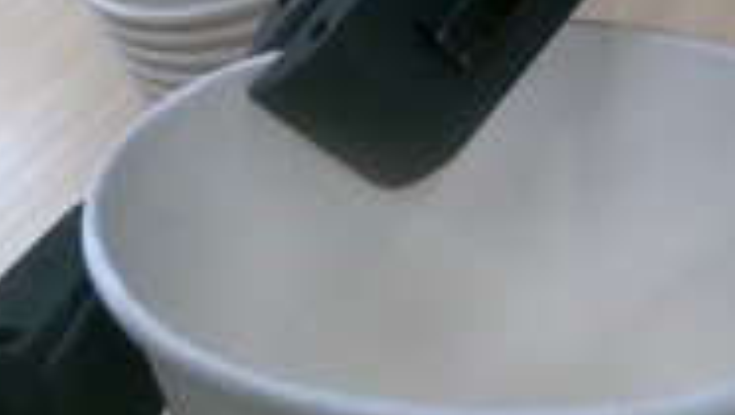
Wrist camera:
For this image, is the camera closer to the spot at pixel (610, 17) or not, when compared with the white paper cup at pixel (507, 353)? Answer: no
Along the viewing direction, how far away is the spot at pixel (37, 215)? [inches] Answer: approximately 11.8in
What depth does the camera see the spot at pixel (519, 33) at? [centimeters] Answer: approximately 10.1cm
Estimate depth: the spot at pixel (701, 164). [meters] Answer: approximately 0.092m
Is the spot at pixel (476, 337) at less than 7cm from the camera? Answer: no
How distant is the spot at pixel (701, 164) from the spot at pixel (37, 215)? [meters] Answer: approximately 0.256m
